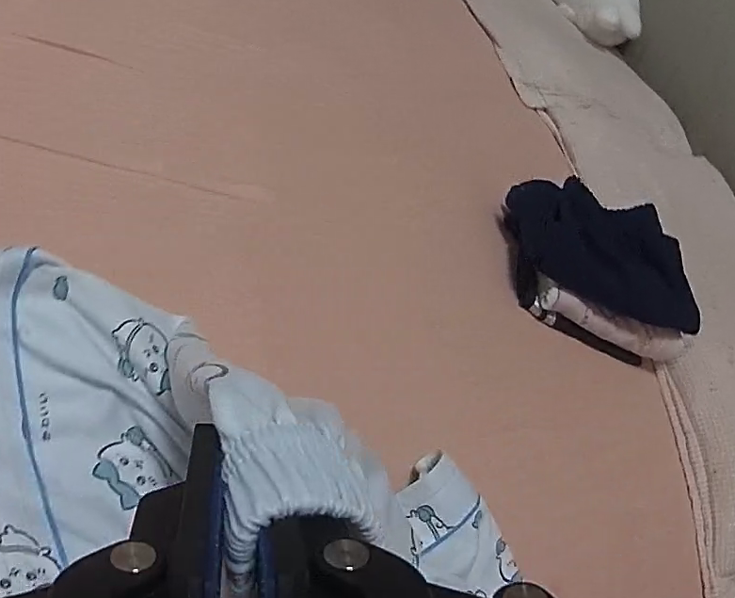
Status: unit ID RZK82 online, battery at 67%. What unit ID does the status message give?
RZK82
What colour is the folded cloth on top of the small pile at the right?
The folded cloth on top is dark navy blue.
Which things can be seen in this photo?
A printed garment, a small pile of folded cloth, a gripper and bedding
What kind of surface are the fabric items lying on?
A flat, sheet-covered surface like a bed
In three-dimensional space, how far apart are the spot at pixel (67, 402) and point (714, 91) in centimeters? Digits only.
106.2
